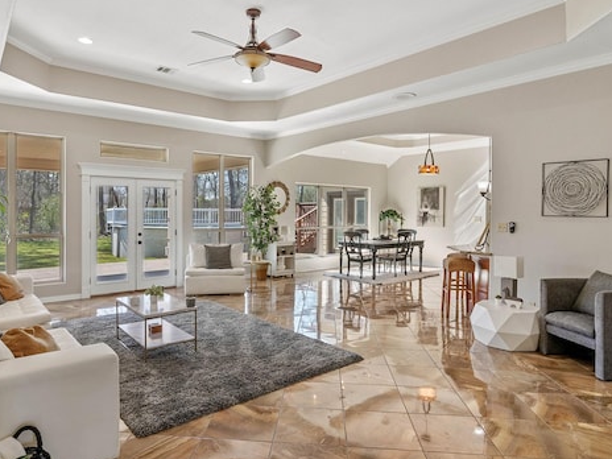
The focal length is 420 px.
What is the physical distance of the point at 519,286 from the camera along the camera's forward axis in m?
5.17

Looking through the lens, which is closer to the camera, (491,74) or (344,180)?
(491,74)

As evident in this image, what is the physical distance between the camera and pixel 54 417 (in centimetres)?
220

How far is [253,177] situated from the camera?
8.59 meters

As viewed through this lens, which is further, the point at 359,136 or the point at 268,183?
the point at 268,183

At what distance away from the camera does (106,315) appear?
545 cm

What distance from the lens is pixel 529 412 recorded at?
3.18 m

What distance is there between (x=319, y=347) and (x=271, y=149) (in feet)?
17.0

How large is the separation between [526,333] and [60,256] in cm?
632

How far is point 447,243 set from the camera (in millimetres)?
10323

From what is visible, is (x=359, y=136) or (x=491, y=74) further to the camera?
(x=359, y=136)

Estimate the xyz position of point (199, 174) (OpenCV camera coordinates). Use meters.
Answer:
(-2.06, -1.06, 7.92)

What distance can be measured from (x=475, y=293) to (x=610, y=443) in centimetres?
335

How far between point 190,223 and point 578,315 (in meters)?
5.99

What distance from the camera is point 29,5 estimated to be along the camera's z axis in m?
3.76

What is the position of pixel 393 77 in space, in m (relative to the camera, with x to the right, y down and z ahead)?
(1.10, -1.93, 5.28)

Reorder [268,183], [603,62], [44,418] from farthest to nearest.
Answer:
[268,183]
[603,62]
[44,418]

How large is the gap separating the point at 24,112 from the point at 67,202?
4.64ft

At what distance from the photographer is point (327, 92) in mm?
6196

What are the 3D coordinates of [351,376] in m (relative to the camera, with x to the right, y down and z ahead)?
(0.38, 1.27, 3.73)

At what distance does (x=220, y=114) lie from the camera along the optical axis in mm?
7033

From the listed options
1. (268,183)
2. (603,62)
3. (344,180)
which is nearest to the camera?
(603,62)

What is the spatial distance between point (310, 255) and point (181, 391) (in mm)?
7133
